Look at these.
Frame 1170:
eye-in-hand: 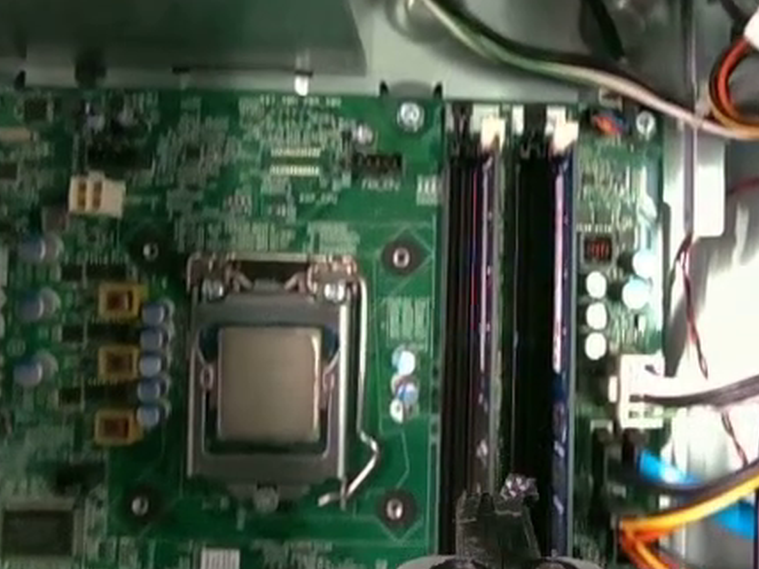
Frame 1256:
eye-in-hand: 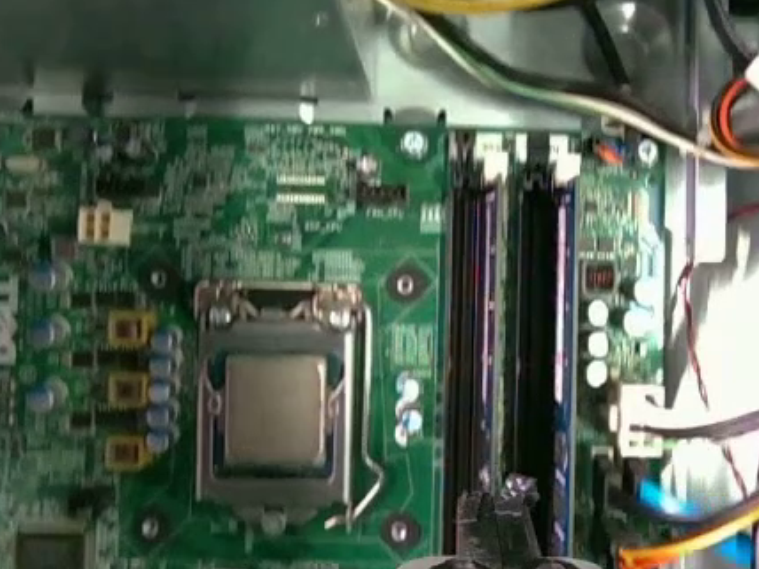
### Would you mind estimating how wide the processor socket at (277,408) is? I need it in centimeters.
4.6 centimetres

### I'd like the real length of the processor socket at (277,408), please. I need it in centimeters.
6.7 centimetres

